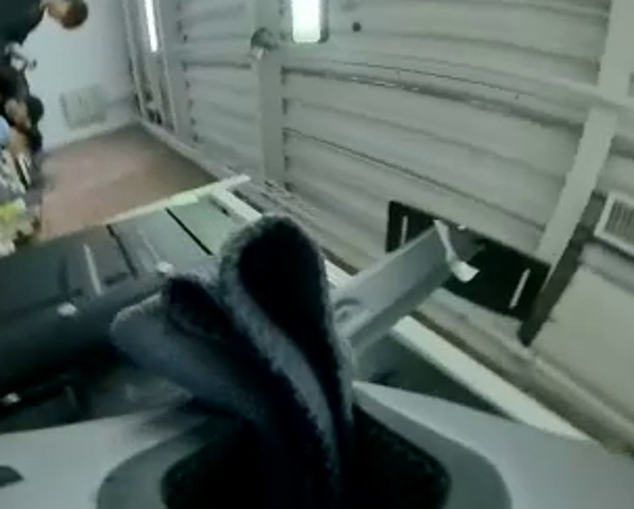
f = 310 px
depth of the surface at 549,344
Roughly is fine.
Seen from the camera, the surface at 549,344 lies at a depth of 1.1 m.

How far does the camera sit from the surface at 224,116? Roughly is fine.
As far as I can tell, the surface at 224,116 is 3.0 m from the camera.

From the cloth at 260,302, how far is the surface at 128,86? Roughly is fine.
In the real scene, the cloth at 260,302 and the surface at 128,86 are separated by 5.6 m, point to point.

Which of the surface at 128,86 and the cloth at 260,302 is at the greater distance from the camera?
Between the surface at 128,86 and the cloth at 260,302, the one lying at greater depth is the surface at 128,86.

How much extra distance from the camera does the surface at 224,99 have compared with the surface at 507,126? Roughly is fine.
Depth-wise, the surface at 224,99 exceeds the surface at 507,126 by 1.7 m.

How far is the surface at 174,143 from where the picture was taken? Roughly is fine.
The distance between the lens and the surface at 174,143 is 3.5 m.

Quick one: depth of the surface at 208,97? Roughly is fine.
The surface at 208,97 sits 3.1 m from the camera.

